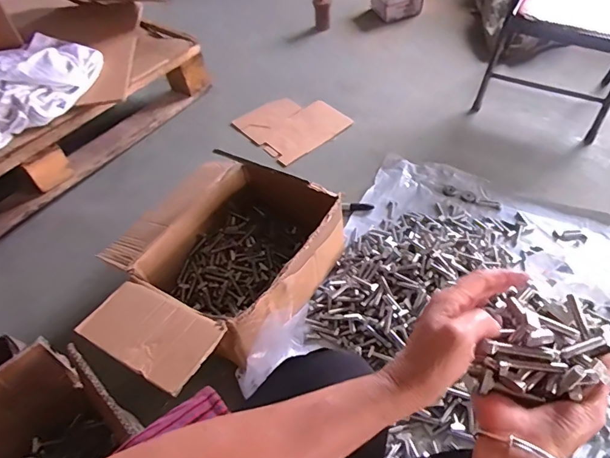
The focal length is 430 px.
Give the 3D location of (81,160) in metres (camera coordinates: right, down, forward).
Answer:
(-0.594, -0.181, 1.158)

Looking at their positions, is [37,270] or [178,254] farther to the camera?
[37,270]

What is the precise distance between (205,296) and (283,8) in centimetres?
123.3

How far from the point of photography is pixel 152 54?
1225 mm

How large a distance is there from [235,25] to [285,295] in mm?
1174

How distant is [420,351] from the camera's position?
313mm

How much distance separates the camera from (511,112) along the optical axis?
1.190 meters

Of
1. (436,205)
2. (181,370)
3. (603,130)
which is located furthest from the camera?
(603,130)

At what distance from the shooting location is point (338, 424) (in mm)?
311

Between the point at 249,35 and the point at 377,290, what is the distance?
3.654 ft

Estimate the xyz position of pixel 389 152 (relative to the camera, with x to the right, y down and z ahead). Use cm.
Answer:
(22.9, -20.5, 115.0)

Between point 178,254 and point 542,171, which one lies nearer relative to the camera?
point 178,254

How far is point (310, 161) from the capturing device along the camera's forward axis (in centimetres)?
116.6

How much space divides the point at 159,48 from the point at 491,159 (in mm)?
983

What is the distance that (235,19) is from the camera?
5.102 feet

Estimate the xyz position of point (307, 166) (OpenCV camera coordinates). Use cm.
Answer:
(0.7, -16.9, 115.5)

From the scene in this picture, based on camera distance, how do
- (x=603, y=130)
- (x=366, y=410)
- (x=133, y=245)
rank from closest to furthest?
(x=366, y=410), (x=133, y=245), (x=603, y=130)

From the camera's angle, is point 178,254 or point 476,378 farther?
point 178,254

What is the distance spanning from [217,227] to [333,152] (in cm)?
42.4

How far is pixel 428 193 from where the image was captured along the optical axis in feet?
3.453

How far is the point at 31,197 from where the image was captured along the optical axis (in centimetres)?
111.1

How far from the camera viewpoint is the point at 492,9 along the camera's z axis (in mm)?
1442

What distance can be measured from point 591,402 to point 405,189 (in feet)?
2.519
